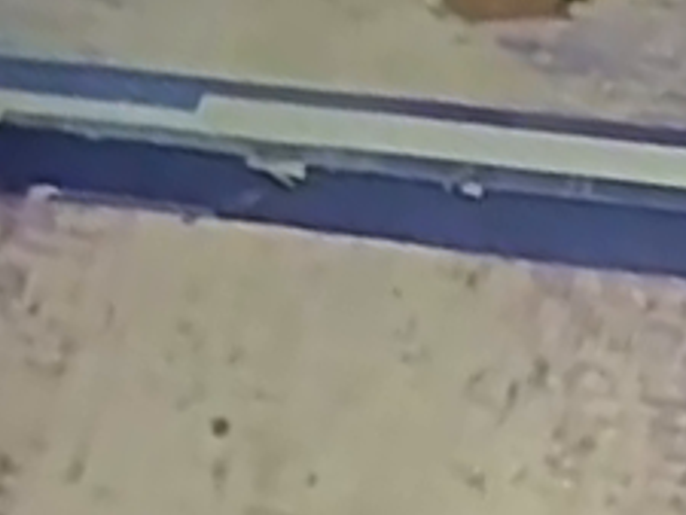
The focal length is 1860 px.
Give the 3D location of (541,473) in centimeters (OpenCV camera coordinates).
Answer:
(4.1, 4.5, 38.3)

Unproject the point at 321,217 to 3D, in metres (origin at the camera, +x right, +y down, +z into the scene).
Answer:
(-0.005, -0.009, 0.434)

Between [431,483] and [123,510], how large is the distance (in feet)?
0.206

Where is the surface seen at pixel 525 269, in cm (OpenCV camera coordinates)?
(4.1, 0.3, 41.5)

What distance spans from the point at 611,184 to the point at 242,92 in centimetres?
9.5

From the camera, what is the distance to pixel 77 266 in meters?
0.434

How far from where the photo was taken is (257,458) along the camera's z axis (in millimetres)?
393

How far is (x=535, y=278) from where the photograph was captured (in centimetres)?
41.3

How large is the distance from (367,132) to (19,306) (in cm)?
8.9

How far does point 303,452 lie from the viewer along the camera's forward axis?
0.393 m

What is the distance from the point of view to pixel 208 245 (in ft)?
1.421

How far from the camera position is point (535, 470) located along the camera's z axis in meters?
0.383

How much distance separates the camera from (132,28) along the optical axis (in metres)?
0.480

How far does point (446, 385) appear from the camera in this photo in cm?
39.9

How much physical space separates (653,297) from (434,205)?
0.058m

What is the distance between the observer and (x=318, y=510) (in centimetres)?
38.4
